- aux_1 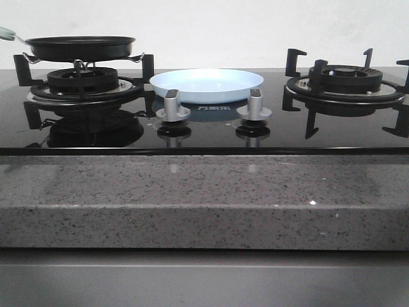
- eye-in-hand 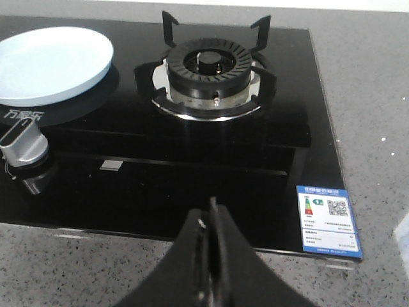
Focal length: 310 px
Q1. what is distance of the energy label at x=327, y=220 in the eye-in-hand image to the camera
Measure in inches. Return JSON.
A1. {"result_in": 10.6}

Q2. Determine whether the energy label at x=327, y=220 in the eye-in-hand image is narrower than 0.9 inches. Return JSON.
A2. {"result": false}

